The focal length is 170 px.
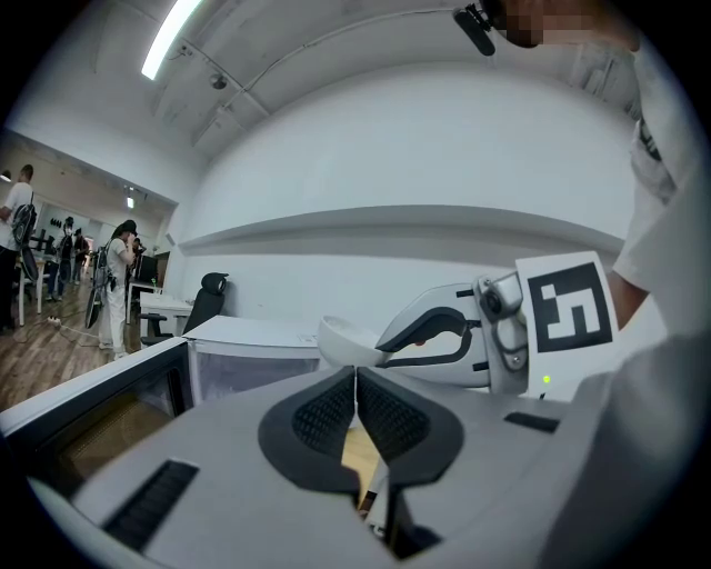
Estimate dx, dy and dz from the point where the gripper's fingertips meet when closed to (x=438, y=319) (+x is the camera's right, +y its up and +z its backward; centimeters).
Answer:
(7.3, 1.9, -4.3)

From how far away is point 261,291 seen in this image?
3.346 ft

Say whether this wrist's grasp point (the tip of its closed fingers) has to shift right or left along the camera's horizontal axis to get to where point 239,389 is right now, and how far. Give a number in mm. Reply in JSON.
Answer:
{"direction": "left", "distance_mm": 369}

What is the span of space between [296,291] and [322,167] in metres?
0.70

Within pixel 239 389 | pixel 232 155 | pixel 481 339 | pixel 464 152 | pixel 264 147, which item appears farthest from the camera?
pixel 232 155

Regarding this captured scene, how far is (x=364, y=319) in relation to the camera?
0.74 m

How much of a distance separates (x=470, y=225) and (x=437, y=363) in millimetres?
703

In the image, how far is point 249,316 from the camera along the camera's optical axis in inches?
40.79

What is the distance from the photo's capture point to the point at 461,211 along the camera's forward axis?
21.10 inches

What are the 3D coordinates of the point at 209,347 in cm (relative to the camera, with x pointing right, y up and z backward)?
(-30.6, -13.1, -27.2)

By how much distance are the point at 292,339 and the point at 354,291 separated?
0.42 metres

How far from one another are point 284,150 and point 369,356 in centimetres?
142.6

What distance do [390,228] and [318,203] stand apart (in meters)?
0.36

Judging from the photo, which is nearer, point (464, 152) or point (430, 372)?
point (430, 372)

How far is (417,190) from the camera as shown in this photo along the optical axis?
57.0 cm

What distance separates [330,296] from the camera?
0.82 m

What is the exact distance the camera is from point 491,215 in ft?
1.63

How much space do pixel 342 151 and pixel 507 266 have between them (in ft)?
3.12

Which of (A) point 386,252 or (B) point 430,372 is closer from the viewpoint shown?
(B) point 430,372

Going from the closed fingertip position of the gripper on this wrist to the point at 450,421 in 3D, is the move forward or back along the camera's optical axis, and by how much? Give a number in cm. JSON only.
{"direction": "back", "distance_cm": 6.1}

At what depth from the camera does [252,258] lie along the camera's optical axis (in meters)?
1.11

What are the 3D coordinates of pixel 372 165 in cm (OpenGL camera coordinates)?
(7.6, 54.2, -66.2)

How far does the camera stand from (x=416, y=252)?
27.57 inches

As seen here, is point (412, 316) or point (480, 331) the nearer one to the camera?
point (480, 331)

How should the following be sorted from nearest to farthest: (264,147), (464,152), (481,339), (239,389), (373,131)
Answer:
(481,339) < (239,389) < (464,152) < (373,131) < (264,147)

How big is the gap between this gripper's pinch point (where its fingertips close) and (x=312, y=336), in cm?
39.3

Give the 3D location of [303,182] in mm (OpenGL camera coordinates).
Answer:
(-284, 556, -809)
